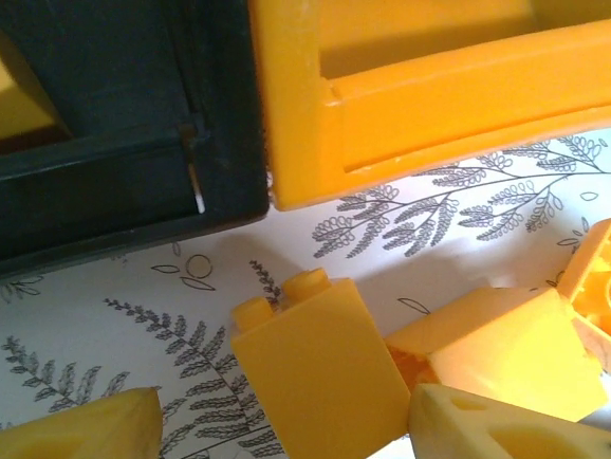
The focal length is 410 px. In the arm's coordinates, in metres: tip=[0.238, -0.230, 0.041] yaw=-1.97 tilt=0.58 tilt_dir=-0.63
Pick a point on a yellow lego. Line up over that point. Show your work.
Yellow lego: at (317, 377)
Going straight down, the gripper lands at: (284, 405)
Error right in the image ≈ 0.007 m
Error up in the image ≈ 0.007 m
Image right, in the arm's axes = (cos(yaw), sin(yaw)) = (cos(-1.97), sin(-1.97)) = (-0.389, -0.921)
Image up, in the arm's axes = (-sin(yaw), cos(yaw)) = (0.921, -0.389)
Move = error right × image right + error up × image up = 0.007 × (-0.389, -0.921) + 0.007 × (0.921, -0.389) = (0.004, -0.009) m
Goal = tip + move = (0.238, -0.230) + (0.004, -0.009) = (0.242, -0.239) m
Distance to move = √(0.004² + (-0.009)²) = 0.010 m
Lined up to begin with (within 0.02 m)? 0.010 < 0.02, so yes
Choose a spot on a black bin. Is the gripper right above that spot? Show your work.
Black bin: at (93, 169)
Going straight down, the gripper lands at: (284, 405)
Error right in the image ≈ -0.039 m
Error up in the image ≈ 0.049 m
Image right, in the arm's axes = (cos(yaw), sin(yaw)) = (cos(-1.97), sin(-1.97)) = (-0.389, -0.921)
Image up, in the arm's axes = (-sin(yaw), cos(yaw)) = (0.921, -0.389)
Move = error right × image right + error up × image up = -0.039 × (-0.389, -0.921) + 0.049 × (0.921, -0.389) = (0.060, 0.017) m
Goal = tip + move = (0.238, -0.230) + (0.060, 0.017) = (0.298, -0.213) m
Distance to move = √(0.060² + 0.017²) = 0.062 m
Lined up (within 0.02 m)? 0.062 ≥ 0.02, so no
